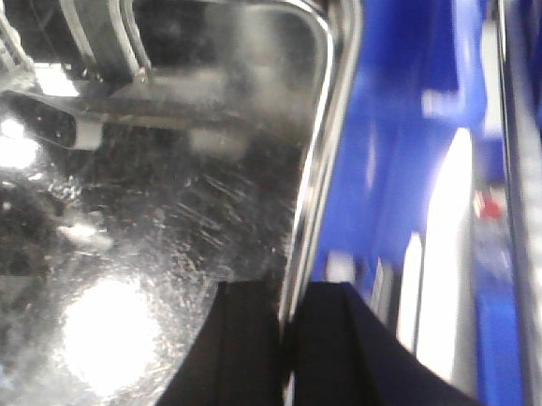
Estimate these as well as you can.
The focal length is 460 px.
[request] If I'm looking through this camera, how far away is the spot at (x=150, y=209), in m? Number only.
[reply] 0.180
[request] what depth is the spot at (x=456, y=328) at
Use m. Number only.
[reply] 0.370
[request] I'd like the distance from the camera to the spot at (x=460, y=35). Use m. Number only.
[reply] 0.296
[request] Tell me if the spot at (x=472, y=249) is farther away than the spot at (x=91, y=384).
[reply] yes
